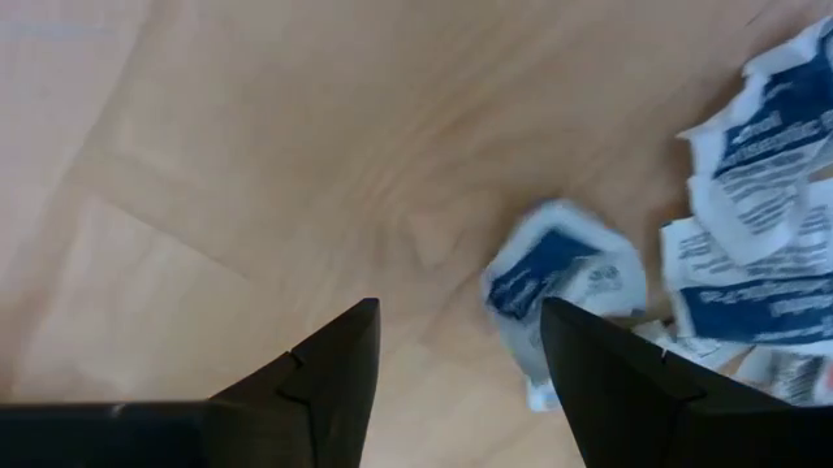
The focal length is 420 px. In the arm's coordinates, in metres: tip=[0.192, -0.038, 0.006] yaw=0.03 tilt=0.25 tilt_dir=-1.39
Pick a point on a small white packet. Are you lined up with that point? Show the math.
Small white packet: pixel (759, 303)
Where the gripper would land: (454, 283)
Offset right in the picture ≈ 0.078 m
Offset up in the picture ≈ 0.002 m
Picture right, in the arm's axes = (cos(yaw), sin(yaw)) = (cos(0.03), sin(0.03)) = (1.000, 0.030)
Picture up, in the arm's axes = (-sin(yaw), cos(yaw)) = (-0.030, 1.000)
Move = offset right × picture right + offset up × picture up = 0.078 × (1.000, 0.030) + 0.002 × (-0.030, 1.000) = (0.078, 0.004) m
Goal = tip + move = (0.192, -0.038) + (0.078, 0.004) = (0.270, -0.034) m
Length of the move = √(0.078² + 0.004²) = 0.078 m
Lined up (within 0.02 m)? 0.078 ≥ 0.02, so no
